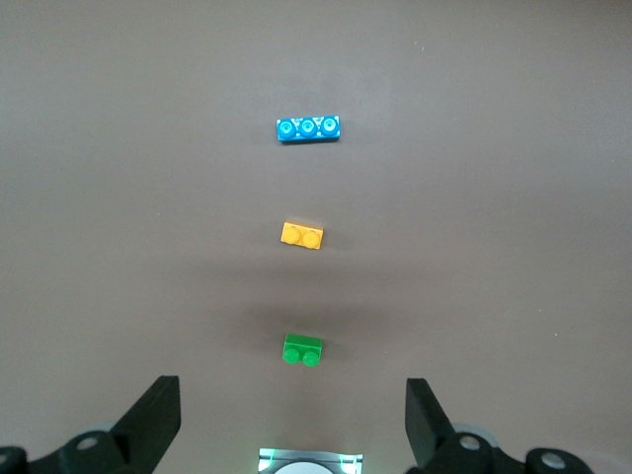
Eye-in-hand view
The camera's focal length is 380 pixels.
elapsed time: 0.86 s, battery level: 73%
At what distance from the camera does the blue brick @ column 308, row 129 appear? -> around 0.567 meters
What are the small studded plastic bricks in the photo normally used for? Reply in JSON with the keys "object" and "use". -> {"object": "toy building brick", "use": "snapping together with other bricks to build things"}
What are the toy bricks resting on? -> A plain grey-brown surface
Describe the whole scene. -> Some small, colourful toy bricks lie spaced apart on a plain, greyish-brown surface. Black parts of the gripper reach in from the bottom corners, with a shiny pale object at the bottom edge between them.
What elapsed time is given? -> The elapsed time is 0.86 s.
